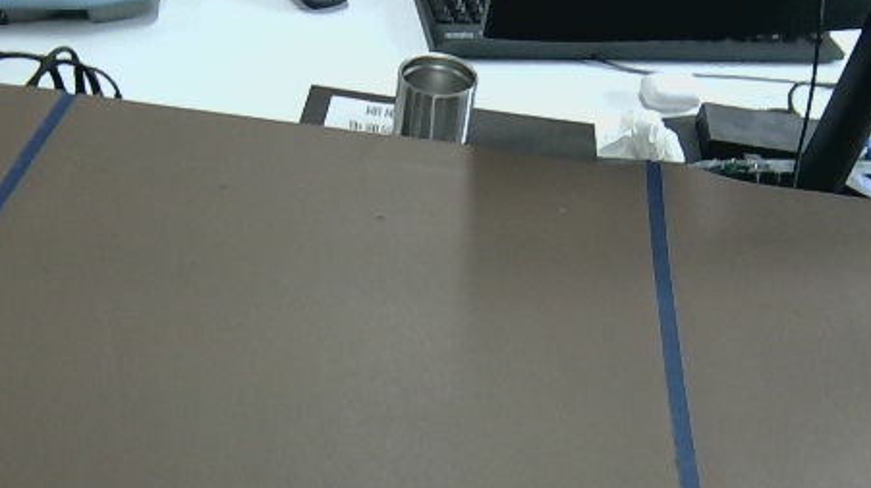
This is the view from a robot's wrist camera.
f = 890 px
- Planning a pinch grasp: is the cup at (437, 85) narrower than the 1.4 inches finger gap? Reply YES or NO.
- NO.
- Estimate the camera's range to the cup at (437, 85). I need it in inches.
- Somewhere near 24.8 inches.
